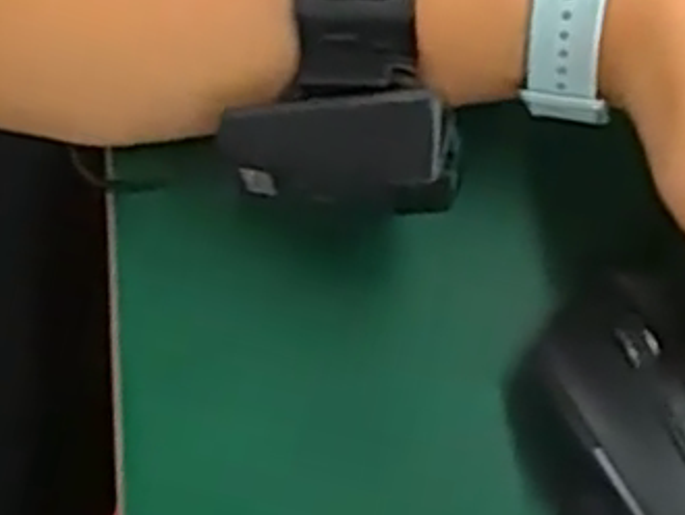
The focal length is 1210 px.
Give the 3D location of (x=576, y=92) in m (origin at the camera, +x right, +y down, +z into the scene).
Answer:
(0.067, -0.047, 0.349)

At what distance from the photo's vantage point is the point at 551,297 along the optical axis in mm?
380

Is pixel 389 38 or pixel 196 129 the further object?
pixel 196 129

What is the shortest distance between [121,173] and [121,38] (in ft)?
0.18

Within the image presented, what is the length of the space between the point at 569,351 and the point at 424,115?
84 millimetres

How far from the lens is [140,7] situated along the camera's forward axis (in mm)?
367

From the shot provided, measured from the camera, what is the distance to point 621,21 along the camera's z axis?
332 mm

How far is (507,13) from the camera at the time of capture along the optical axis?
0.35 meters

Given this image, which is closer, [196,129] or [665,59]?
[665,59]

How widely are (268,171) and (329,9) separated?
0.05m

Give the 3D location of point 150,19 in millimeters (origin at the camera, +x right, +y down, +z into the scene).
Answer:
(-58, -71, 368)

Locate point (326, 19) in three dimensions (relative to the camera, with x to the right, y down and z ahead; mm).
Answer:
(-4, -69, 354)

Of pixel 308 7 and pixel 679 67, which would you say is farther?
pixel 308 7

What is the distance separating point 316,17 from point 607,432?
147 mm

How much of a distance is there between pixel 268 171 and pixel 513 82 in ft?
0.25

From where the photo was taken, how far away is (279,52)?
36.8 centimetres

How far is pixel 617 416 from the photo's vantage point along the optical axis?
13.61 inches

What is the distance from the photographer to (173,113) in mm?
385

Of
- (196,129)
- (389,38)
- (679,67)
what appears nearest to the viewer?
(679,67)

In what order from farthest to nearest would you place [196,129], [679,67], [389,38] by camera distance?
[196,129] > [389,38] > [679,67]

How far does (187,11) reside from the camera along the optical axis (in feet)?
1.20

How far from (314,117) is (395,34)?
0.03m

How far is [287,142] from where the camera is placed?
354 millimetres
